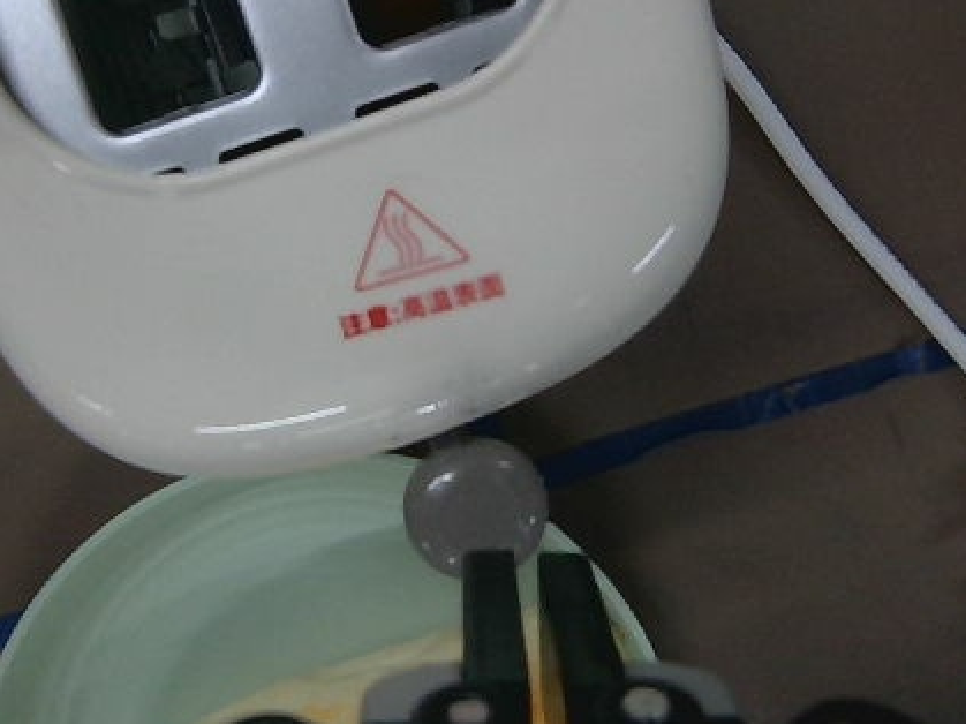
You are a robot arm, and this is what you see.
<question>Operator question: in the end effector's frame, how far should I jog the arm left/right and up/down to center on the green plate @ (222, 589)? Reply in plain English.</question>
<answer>To center the green plate @ (222, 589) on the tool axis, the gripper moves 3.0 inches to the left and 2.4 inches down.</answer>
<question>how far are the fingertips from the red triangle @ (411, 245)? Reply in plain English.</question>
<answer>The red triangle @ (411, 245) is located 2.3 inches from the end effector's fingertips.</answer>
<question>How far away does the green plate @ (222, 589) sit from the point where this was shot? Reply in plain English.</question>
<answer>In camera coordinates, the green plate @ (222, 589) has a depth of 12.2 inches.</answer>
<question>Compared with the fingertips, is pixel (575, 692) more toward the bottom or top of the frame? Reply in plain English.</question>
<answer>Pixel (575, 692) is nearer the bottom of the frame than the fingertips.</answer>
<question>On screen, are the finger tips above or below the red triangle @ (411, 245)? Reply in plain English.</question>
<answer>In the image, the finger tips are below the red triangle @ (411, 245).</answer>
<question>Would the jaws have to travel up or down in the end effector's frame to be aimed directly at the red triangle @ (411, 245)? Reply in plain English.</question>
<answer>In gripper coordinates, the vertical direction toward the red triangle @ (411, 245) is up.</answer>
